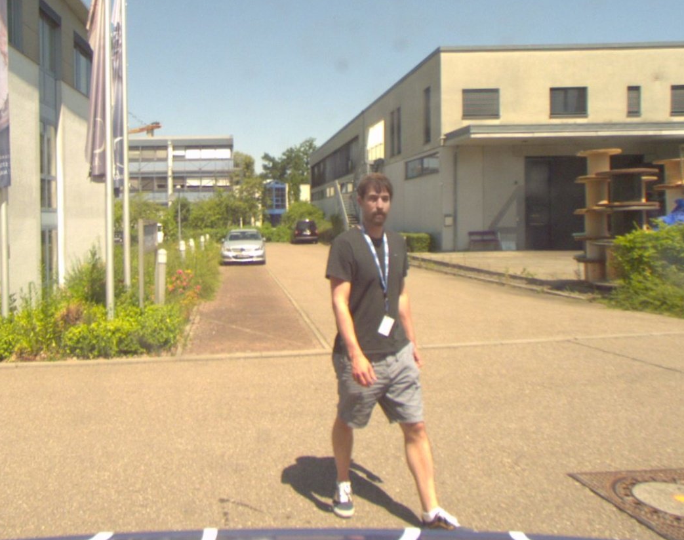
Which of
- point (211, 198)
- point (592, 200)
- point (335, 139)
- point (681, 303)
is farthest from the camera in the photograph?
point (335, 139)

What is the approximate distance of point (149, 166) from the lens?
186 feet

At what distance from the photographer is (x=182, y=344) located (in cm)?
831

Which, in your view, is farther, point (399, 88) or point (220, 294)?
point (399, 88)

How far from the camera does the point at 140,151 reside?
61.9m

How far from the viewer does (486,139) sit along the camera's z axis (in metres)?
25.4

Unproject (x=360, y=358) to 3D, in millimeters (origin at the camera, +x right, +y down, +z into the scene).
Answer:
(48, 443, 3168)

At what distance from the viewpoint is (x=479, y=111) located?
92.0ft

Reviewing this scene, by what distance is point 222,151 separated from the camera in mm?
57933

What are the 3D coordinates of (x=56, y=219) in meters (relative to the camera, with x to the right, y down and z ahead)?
(-8.90, -1.52, 16.93)

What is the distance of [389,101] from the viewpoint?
120 ft

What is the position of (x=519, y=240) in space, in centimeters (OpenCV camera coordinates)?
(731, -142, 2881)

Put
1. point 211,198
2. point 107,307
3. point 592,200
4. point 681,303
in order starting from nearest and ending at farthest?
point 107,307
point 681,303
point 592,200
point 211,198

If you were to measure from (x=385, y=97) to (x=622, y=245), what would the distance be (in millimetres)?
27663

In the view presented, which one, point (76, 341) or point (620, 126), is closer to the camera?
point (76, 341)

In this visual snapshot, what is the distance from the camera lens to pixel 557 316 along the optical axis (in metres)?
11.2

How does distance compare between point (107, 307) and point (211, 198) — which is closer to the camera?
point (107, 307)

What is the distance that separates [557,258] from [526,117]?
7541 millimetres

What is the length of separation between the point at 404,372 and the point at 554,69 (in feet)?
91.8

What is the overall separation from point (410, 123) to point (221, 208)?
21.0 meters

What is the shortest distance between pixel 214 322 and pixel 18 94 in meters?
8.78

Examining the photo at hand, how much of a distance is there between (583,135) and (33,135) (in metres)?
20.6

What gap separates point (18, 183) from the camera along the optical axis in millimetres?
13752
